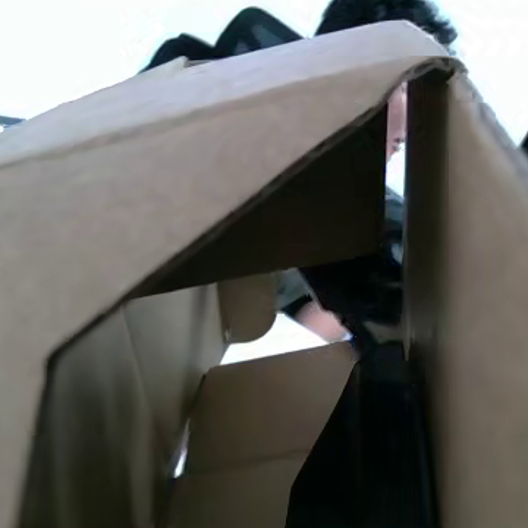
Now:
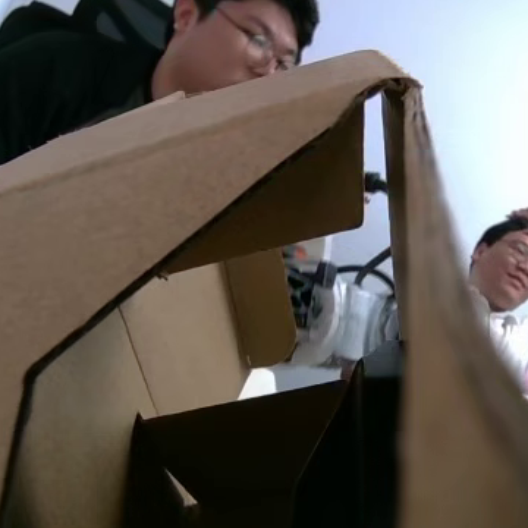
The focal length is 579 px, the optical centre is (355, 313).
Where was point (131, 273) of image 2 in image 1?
on the gripper
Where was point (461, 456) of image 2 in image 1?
on the gripper
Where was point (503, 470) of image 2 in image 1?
on the gripper
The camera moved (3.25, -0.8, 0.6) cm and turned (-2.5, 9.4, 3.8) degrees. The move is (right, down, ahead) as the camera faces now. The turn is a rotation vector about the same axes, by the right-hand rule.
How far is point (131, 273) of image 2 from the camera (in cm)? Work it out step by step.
Match in image 1: it moves with the camera, so can't triangulate
Estimated depth ≈ 6.0 cm
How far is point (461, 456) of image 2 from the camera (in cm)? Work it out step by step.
Match in image 1: it moves with the camera, so can't triangulate
Estimated depth ≈ 5.5 cm
